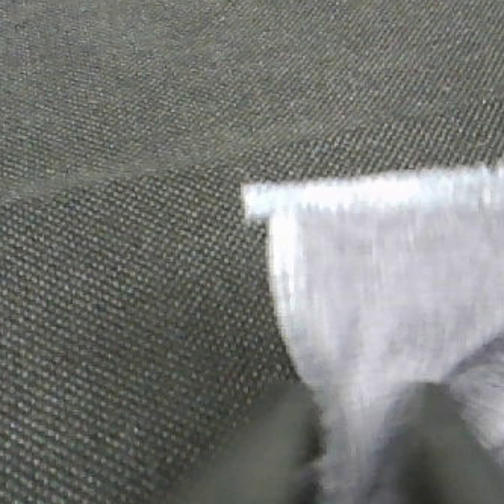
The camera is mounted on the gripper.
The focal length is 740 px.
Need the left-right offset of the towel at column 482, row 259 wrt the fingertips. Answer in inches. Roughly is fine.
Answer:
right 1 inch
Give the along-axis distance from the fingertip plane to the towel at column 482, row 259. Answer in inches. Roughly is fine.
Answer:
1 inch
